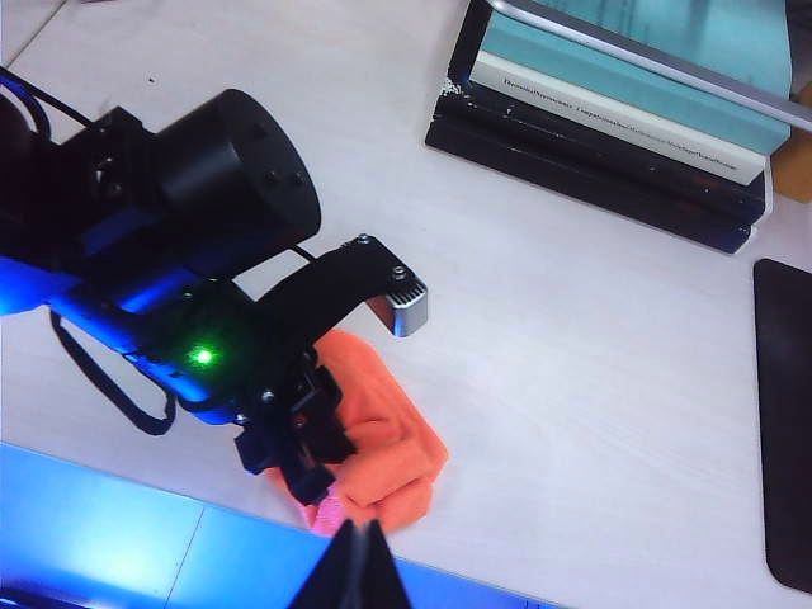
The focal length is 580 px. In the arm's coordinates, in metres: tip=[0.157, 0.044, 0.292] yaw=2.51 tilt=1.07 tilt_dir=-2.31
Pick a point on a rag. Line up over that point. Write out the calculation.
Rag: at (382, 443)
Spot straight below the gripper: (307, 594)
Error right in the image ~ 0.035 m
Error up in the image ~ 0.081 m
Image right, in the arm's axes = (cos(yaw), sin(yaw)) = (cos(2.51), sin(2.51)) = (-0.807, 0.590)
Image up, in the arm's axes = (-sin(yaw), cos(yaw)) = (-0.590, -0.807)
Move = error right * image right + error up * image up = 0.035 * (-0.807, 0.590) + 0.081 * (-0.590, -0.807) = (-0.076, -0.045) m
New position = tip + move = (0.157, 0.044) + (-0.076, -0.045) = (0.081, -0.001) m
Distance to move = sqrt((-0.076)**2 + (-0.045)**2) = 0.088 m
Lined up before moving (within 0.02 m)? 0.088 >= 0.02, so no
